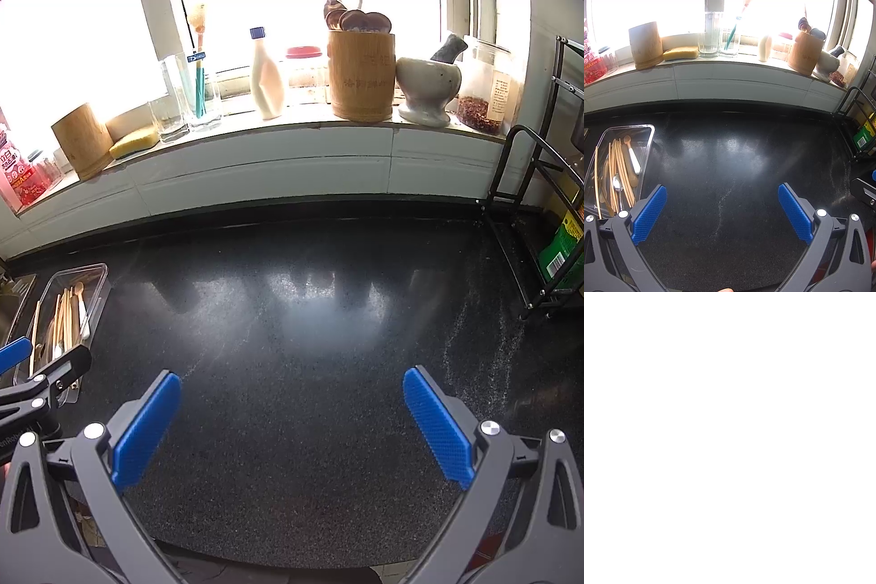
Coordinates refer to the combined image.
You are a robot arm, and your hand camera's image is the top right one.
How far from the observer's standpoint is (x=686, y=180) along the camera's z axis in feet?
1.023

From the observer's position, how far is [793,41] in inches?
12.24

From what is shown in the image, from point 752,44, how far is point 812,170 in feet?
1.481

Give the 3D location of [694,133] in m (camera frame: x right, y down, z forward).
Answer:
(-0.103, -0.038, 0.397)

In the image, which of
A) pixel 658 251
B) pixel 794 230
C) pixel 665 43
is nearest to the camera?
pixel 658 251

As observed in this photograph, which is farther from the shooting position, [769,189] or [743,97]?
[743,97]

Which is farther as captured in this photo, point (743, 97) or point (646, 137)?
point (743, 97)

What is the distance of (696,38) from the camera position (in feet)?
1.050

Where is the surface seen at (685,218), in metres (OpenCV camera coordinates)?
(-0.093, 0.157, 0.258)

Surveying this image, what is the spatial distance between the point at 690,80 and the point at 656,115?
176 millimetres

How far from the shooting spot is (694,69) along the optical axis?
0.345 metres

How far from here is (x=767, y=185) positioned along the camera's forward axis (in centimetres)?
32.6

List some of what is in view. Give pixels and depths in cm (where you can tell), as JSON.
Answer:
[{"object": "pink soap bottle", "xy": [588, 53]}, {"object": "white-handled spoon", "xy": [632, 155], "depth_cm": 31.7}, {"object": "fuller bamboo holder", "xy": [806, 52], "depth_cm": 30.0}, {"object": "clear plastic tray", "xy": [649, 143]}, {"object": "empty bamboo holder", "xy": [645, 45], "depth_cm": 24.5}, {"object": "sponge", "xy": [680, 52], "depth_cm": 30.6}]

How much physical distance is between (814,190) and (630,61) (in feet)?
2.441

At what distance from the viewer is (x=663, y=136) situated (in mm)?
378

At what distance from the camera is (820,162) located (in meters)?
0.384

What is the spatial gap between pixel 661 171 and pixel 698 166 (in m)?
0.097

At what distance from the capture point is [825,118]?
0.506 metres
